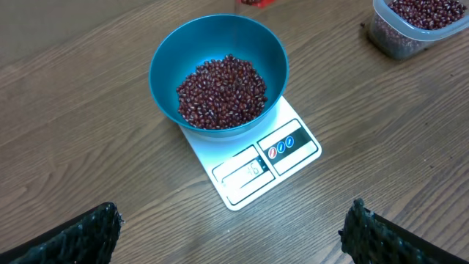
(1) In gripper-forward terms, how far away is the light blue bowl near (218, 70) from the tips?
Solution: 11.0 inches
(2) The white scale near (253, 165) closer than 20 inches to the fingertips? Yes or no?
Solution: yes
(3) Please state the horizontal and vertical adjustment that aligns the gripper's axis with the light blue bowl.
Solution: left by 1.0 inches / up by 0.1 inches
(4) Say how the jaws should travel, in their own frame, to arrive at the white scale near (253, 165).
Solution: right by 1.0 inches / down by 4.3 inches / forward by 7.8 inches
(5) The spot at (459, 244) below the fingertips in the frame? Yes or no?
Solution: yes
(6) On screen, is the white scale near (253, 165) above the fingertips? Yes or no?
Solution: yes
